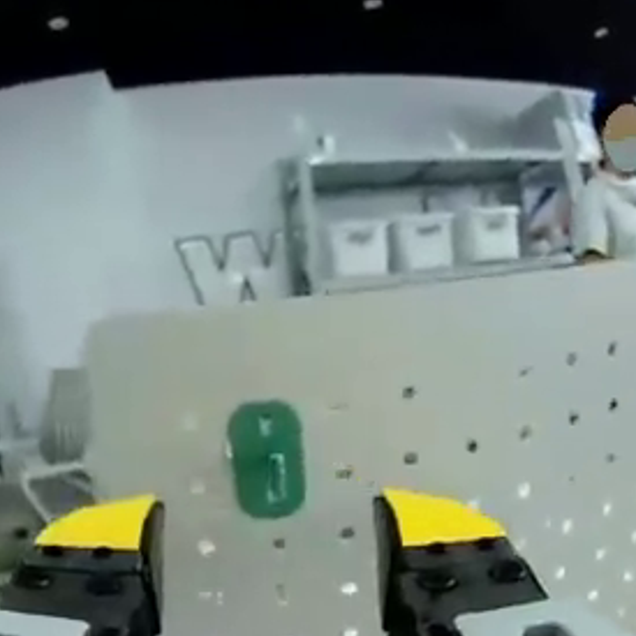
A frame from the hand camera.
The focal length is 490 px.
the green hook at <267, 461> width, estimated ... 27mm
